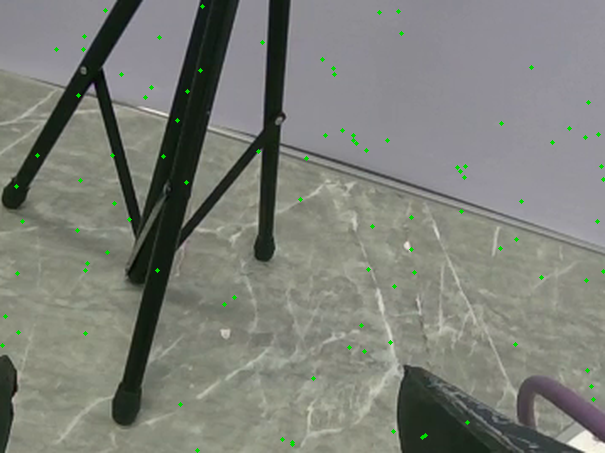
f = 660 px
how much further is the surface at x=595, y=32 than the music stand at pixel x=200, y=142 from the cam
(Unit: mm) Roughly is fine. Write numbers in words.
Three hundred thirty-three millimetres

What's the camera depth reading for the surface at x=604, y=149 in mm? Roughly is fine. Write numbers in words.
Seven hundred seventy-four millimetres

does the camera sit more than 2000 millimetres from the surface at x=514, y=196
No

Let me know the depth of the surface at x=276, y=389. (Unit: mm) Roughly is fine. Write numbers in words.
Four hundred eighty-six millimetres

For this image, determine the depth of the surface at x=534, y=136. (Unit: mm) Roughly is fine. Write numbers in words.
Seven hundred sixty-five millimetres

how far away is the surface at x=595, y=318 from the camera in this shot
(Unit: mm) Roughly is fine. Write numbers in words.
Seven hundred fourteen millimetres

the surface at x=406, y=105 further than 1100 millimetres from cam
No

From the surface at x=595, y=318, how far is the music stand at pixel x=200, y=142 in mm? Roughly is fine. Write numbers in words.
Five hundred twenty-one millimetres

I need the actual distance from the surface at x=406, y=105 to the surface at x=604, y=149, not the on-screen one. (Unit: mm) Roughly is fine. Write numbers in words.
Two hundred twenty-five millimetres

